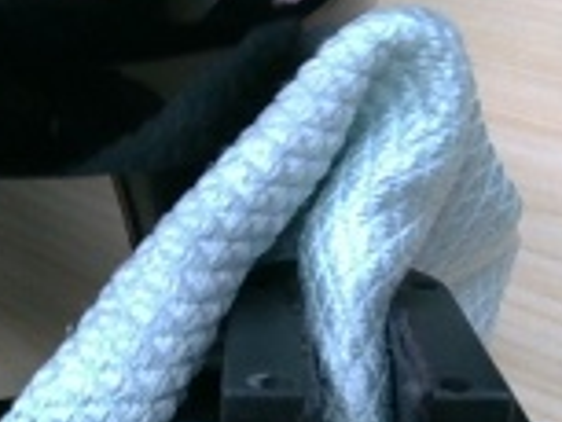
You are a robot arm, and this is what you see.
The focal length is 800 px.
[request] Pixel <108, 104> or pixel <512, 354>, farther from camera?
[reply] pixel <512, 354>
[request] Please verify whether the lens is less than 4.4 cm from pixel <427, 412>.
[reply] no
[request] Let me check the distance from pixel <104, 258> to pixel <358, 409>.
[reply] 14.4 cm
[request] How far do you reckon pixel <512, 354> is from pixel <9, 45>?
[reply] 12.9 cm
[request] Tell me the distance from the viewpoint to pixel <541, 365>.
[reply] 17.9 cm
[request] From where the camera is, is pixel <9, 45> the more distant one compared to pixel <358, 409>?
[reply] yes
[request] Pixel <104, 258> is how far from the camera?
[reply] 21.6 cm
